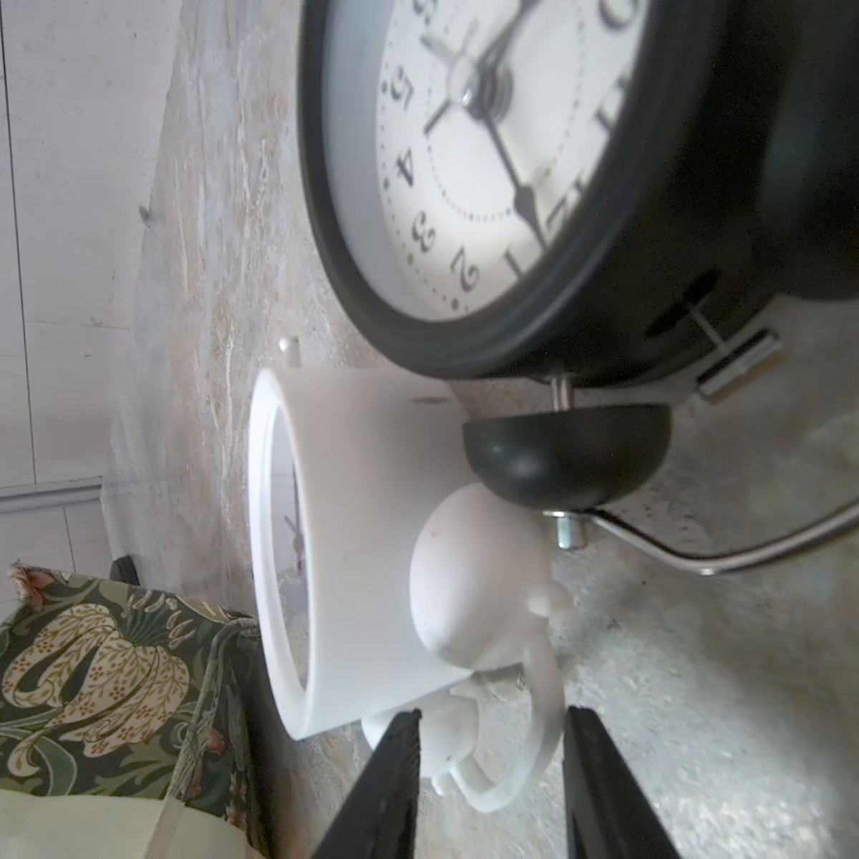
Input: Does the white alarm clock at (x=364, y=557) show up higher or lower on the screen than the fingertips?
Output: higher
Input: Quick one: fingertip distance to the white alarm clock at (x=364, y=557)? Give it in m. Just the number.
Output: 0.04
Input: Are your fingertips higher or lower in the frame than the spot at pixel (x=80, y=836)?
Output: higher
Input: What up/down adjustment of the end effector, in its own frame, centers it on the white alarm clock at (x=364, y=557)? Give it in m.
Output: 0.03 up
